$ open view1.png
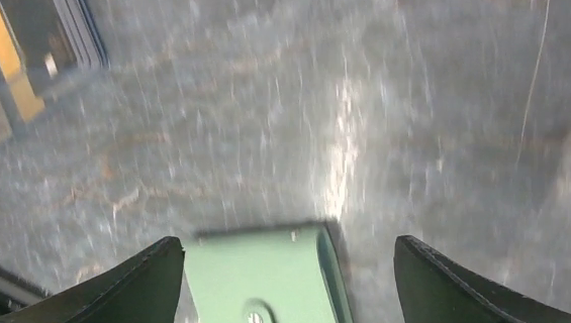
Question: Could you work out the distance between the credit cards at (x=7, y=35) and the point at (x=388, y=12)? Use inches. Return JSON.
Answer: {"value_in": 11.5}

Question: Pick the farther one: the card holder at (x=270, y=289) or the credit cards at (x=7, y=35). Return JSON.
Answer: {"value": "credit cards"}

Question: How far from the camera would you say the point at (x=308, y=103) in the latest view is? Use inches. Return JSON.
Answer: {"value_in": 9.5}

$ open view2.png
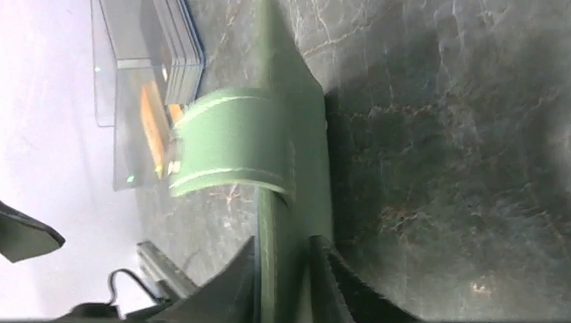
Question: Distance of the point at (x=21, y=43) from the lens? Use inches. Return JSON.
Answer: {"value_in": 29.3}

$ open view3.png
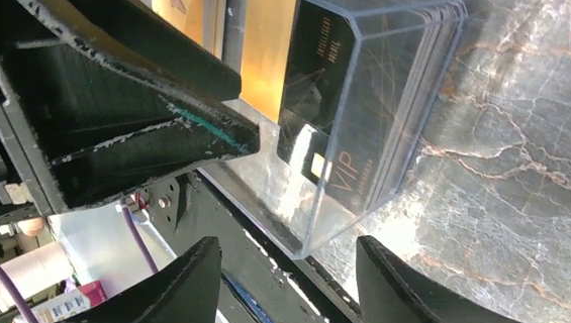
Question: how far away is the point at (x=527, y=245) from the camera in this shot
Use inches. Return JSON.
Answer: {"value_in": 6.4}

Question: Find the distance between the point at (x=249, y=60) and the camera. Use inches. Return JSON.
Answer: {"value_in": 9.7}

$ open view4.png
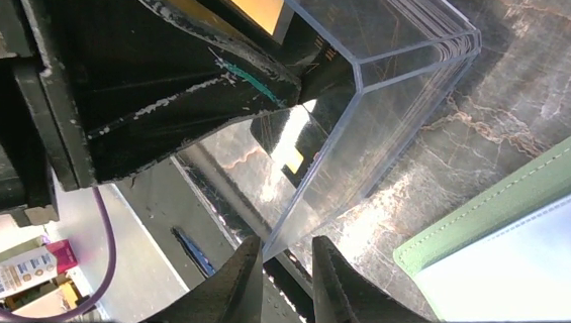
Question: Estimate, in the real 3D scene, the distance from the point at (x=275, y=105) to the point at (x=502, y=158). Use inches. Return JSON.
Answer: {"value_in": 3.2}

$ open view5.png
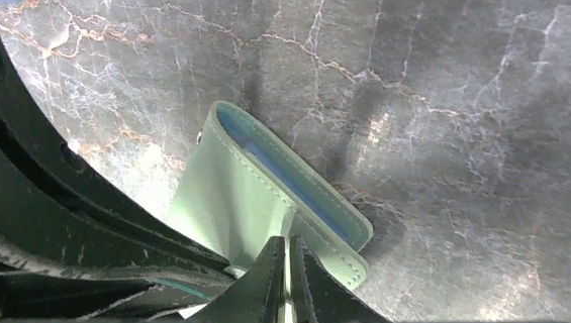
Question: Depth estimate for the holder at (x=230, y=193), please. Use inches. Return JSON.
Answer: {"value_in": 6.4}

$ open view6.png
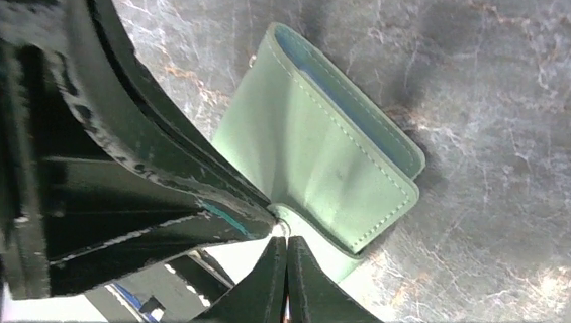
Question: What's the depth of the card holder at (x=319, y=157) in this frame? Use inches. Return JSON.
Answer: {"value_in": 6.0}

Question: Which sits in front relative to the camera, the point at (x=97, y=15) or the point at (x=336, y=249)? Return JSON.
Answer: {"value": "point at (x=97, y=15)"}

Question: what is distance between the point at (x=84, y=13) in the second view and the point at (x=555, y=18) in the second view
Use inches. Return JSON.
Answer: {"value_in": 32.6}

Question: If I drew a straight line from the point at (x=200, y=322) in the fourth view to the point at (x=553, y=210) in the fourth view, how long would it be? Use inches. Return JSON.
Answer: {"value_in": 4.2}

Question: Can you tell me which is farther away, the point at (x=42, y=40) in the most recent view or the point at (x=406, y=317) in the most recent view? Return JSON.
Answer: {"value": "point at (x=406, y=317) in the most recent view"}

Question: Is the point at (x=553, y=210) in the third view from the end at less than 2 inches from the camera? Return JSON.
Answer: {"value": false}

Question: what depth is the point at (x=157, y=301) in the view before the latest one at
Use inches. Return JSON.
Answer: {"value_in": 5.8}

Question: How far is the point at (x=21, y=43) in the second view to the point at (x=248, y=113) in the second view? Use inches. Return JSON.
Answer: {"value_in": 30.6}

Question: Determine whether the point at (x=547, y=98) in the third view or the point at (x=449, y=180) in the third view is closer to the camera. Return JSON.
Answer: {"value": "point at (x=547, y=98) in the third view"}

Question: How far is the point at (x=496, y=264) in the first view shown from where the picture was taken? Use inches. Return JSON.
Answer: {"value_in": 8.1}

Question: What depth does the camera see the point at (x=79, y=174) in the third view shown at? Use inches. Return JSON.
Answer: {"value_in": 6.4}

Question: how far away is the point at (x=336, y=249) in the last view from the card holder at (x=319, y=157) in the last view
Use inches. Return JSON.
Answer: {"value_in": 1.4}

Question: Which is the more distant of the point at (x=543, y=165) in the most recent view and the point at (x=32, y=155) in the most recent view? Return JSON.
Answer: {"value": "point at (x=543, y=165) in the most recent view"}

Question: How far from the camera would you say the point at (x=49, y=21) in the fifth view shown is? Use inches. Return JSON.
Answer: {"value_in": 8.8}

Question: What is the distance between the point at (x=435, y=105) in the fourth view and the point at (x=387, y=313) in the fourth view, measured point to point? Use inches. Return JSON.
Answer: {"value_in": 3.6}

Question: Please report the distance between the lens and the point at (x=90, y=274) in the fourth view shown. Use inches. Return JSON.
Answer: {"value_in": 26.2}

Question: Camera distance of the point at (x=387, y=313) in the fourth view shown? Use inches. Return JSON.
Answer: {"value_in": 3.1}

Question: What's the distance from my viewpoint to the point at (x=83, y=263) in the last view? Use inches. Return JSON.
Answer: {"value_in": 5.2}

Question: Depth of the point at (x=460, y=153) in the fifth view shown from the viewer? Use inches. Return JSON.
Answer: {"value_in": 4.8}

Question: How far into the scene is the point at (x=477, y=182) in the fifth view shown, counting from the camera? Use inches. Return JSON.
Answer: {"value_in": 4.8}

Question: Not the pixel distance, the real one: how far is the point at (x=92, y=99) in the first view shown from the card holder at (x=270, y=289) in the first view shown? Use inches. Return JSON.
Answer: {"value_in": 7.5}

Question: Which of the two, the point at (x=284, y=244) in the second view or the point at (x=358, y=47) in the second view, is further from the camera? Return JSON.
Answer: {"value": "point at (x=358, y=47) in the second view"}

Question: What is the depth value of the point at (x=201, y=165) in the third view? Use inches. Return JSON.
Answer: {"value_in": 7.2}

